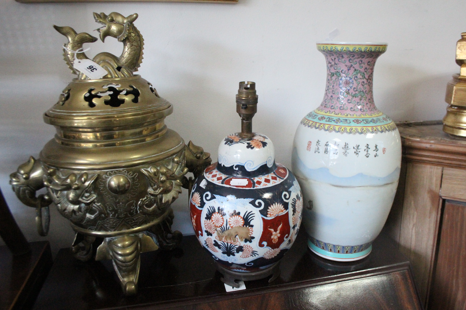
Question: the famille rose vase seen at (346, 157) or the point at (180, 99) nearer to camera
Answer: The famille rose vase seen at (346, 157)

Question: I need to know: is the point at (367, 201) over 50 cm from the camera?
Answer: Yes

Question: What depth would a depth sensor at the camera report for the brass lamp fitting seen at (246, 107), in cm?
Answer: 66.6 cm

